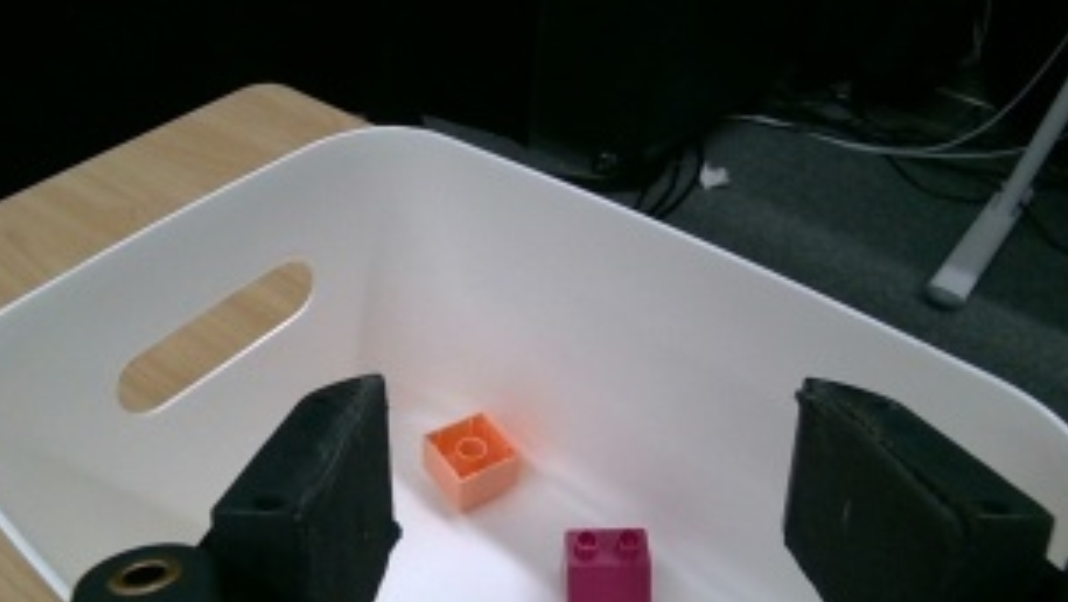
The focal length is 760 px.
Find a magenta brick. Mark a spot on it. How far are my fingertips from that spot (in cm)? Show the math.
Where the fingertips would meet: at (587, 453), depth ~ 11.2 cm
Magenta brick: at (607, 558), depth ~ 28.9 cm
Forward = object depth - fingertip depth = 28.9 - 11.2 = 17.7 cm
Right of the fingertips ~ 2.2 cm
Down from the fingertips ~ 5.0 cm
Distance = sqrt(forward**2 + right**2 + down**2) = sqrt(17.7**2 + 2.2**2 + 5.0**2) = 18.5 cm
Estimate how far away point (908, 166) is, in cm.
178.1
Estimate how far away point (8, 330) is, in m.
0.207
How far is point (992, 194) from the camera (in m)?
1.716
